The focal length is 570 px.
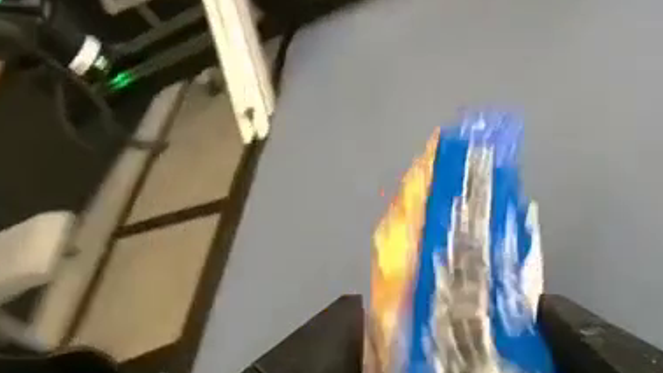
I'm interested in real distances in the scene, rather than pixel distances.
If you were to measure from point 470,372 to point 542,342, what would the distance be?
0.02 metres

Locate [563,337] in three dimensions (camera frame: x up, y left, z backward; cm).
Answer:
(-2.4, -3.7, -8.6)

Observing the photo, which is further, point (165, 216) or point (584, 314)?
point (165, 216)

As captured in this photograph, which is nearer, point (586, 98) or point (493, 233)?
point (493, 233)

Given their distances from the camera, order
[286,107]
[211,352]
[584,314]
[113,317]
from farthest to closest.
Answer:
[113,317]
[286,107]
[211,352]
[584,314]

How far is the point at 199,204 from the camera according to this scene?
211.9cm

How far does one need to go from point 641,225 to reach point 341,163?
16.5 centimetres

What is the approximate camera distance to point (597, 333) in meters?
0.08

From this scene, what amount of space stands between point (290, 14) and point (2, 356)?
54.0 cm

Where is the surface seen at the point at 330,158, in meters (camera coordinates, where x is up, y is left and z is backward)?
(0.015, -0.001, -0.325)

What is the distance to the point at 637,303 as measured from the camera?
177 millimetres

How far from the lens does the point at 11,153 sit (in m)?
2.19

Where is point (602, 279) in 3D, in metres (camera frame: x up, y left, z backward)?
(-0.032, -0.095, -0.189)

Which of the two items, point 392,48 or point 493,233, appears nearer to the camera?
point 493,233

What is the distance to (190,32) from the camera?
0.53 m

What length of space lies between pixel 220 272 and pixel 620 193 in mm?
210

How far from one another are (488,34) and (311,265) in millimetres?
158

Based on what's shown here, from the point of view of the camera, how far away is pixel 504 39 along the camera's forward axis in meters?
0.30

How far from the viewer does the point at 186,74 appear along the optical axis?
514 mm

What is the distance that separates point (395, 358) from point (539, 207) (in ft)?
0.52

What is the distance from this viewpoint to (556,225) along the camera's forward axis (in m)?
0.21

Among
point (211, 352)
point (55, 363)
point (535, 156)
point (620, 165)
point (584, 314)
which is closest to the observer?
point (584, 314)

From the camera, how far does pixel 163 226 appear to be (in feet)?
7.11
